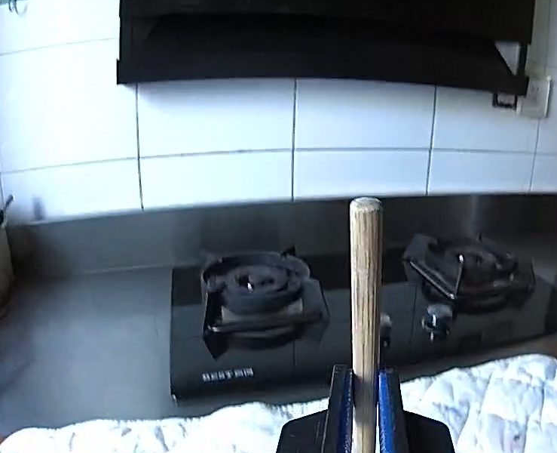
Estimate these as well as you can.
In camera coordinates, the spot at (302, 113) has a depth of 96 centimeters.
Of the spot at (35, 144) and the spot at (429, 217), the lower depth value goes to the spot at (35, 144).
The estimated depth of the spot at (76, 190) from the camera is 92 centimeters.
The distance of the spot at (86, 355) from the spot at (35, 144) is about 48 centimeters.
